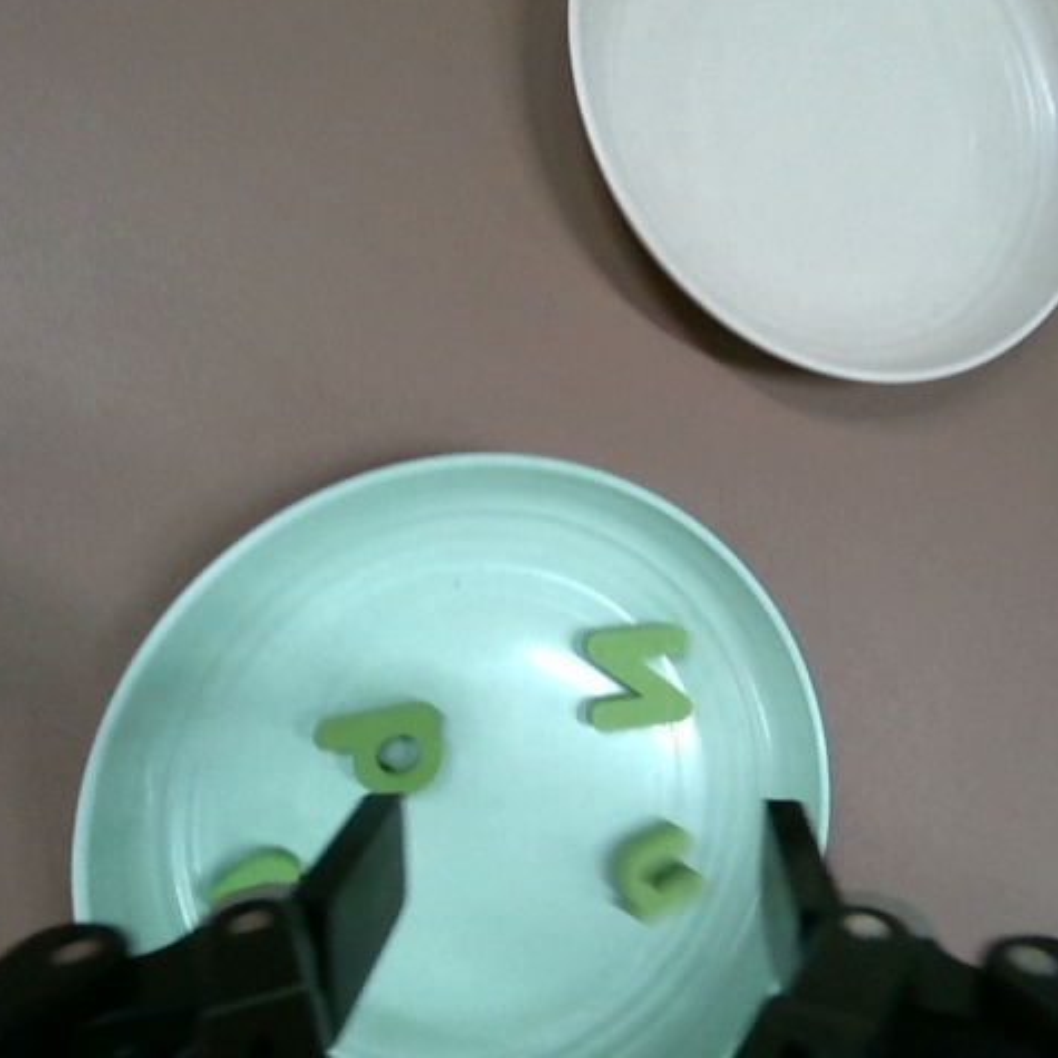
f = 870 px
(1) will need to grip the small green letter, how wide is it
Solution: Roughly 0.023 metres.
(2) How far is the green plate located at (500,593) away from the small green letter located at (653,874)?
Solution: It comes to 0.096 metres.
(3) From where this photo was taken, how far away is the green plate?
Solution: 0.248 metres.
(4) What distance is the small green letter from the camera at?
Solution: Around 0.258 metres.
